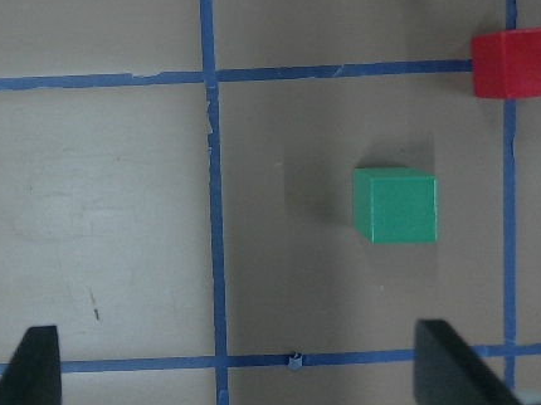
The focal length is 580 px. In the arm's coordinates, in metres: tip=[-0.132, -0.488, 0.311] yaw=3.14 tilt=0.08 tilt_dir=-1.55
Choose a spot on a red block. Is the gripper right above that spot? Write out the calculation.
Red block: at (515, 62)
Spot straight below the gripper: (206, 185)
Offset right in the image ≈ 0.224 m
Offset up in the image ≈ 0.091 m
Image right, in the arm's axes = (cos(yaw), sin(yaw)) = (cos(3.14), sin(3.14)) = (-1.000, 0.002)
Image up, in the arm's axes = (-sin(yaw), cos(yaw)) = (-0.002, -1.000)
Move = offset right × image right + offset up × image up = 0.224 × (-1.000, 0.002) + 0.091 × (-0.002, -1.000) = (-0.224, -0.091) m
Goal = tip + move = (-0.132, -0.488) + (-0.224, -0.091) = (-0.356, -0.579) m
Distance to move = √((-0.224)² + (-0.091)²) = 0.242 m
Lined up (within 0.02 m)? 0.242 ≥ 0.02, so no
